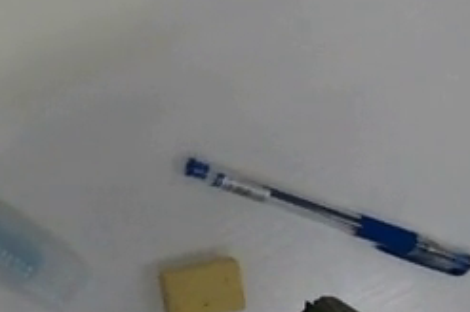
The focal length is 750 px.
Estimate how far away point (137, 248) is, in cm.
31.3
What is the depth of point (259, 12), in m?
0.320
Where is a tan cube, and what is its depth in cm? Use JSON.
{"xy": [202, 290], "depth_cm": 31.1}
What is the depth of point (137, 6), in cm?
30.6
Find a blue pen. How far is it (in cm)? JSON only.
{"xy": [392, 238], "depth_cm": 33.7}
